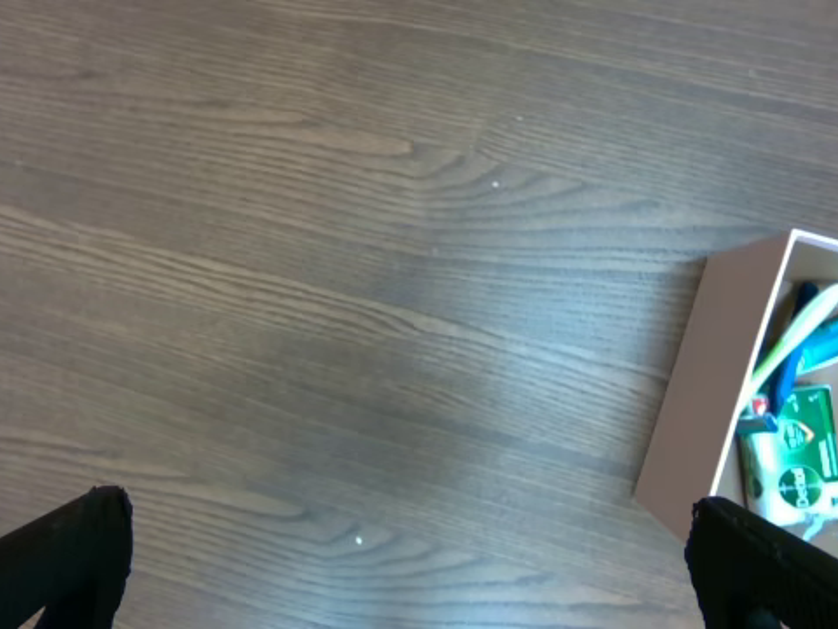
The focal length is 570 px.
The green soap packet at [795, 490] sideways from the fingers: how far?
Right 25.1 centimetres.

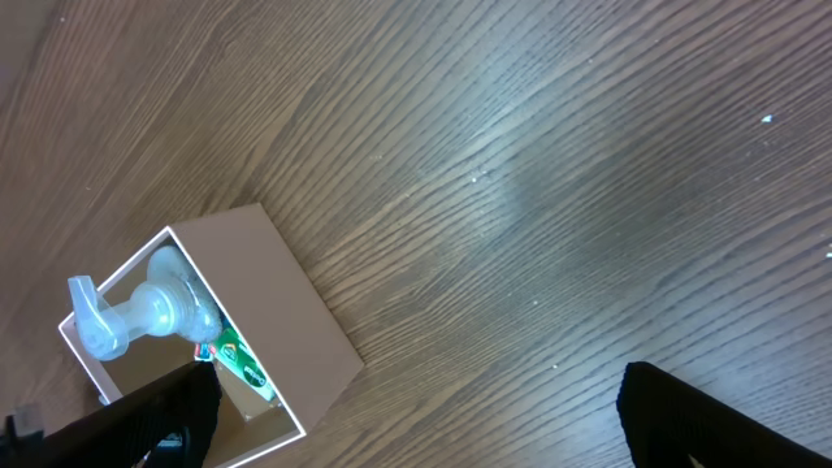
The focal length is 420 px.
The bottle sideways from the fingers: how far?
Left 17.4 centimetres.

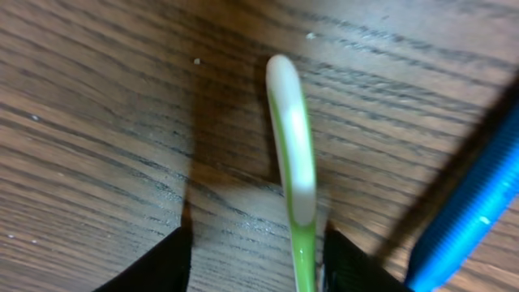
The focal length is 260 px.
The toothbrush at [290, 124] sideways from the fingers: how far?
Right 0.9 centimetres.

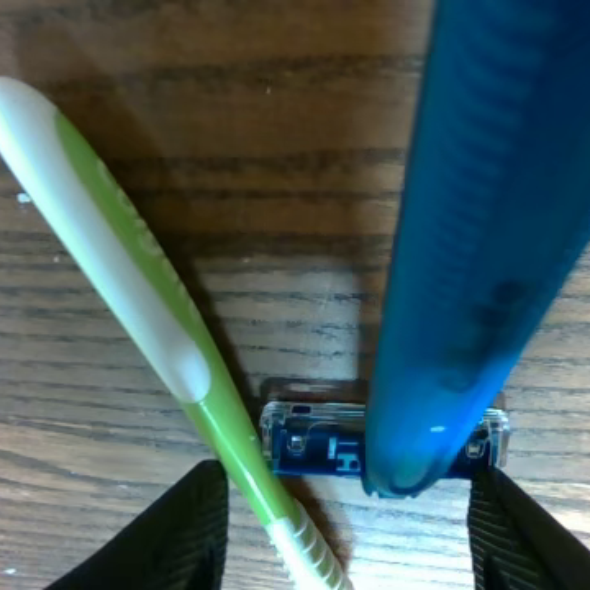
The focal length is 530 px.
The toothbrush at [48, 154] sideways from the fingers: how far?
Left 3.9 centimetres.

